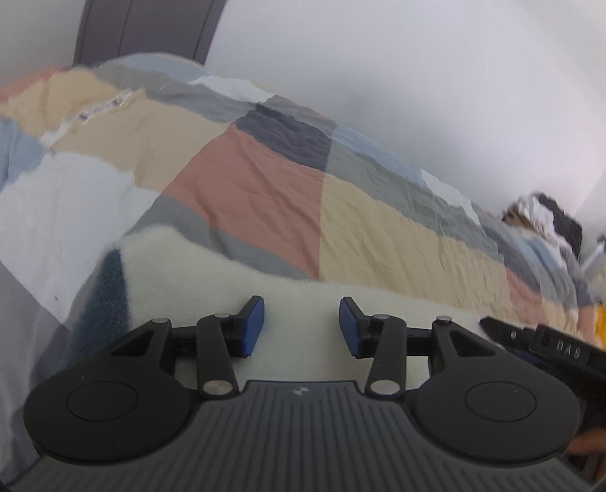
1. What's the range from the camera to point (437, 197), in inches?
22.9 inches.
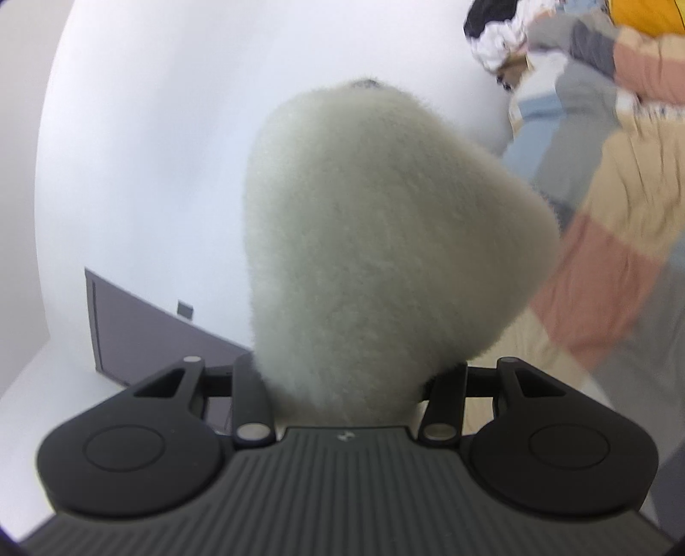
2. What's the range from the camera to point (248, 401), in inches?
2.7 inches.
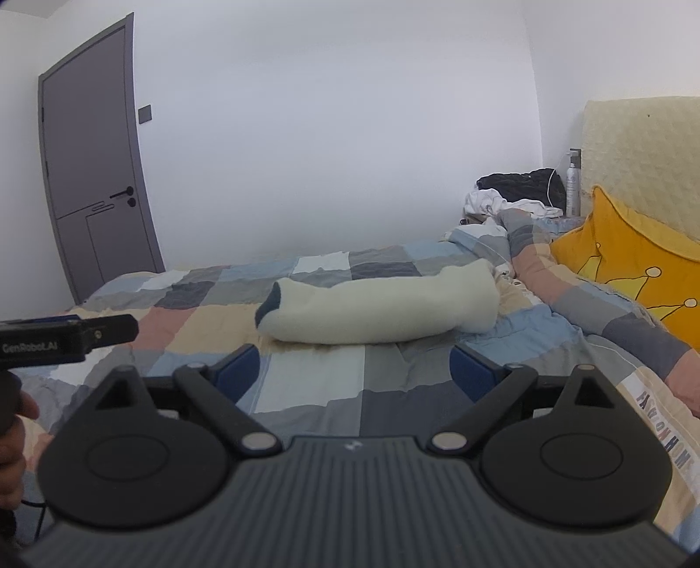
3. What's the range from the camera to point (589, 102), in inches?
30.7 inches.
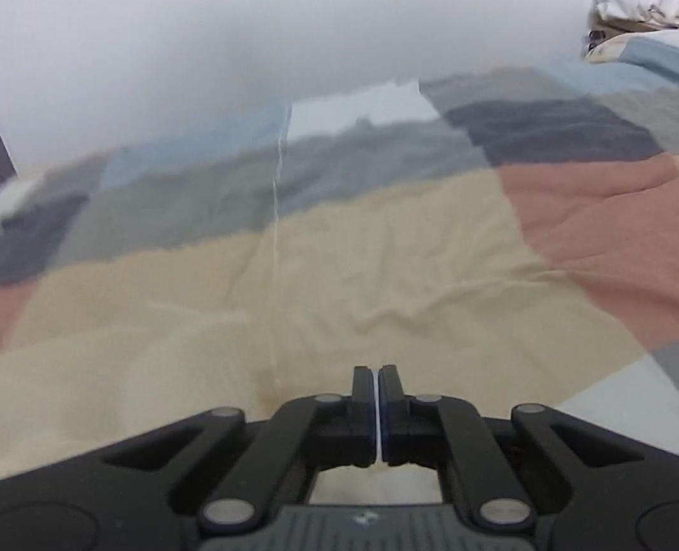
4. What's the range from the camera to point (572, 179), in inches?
12.8 inches.
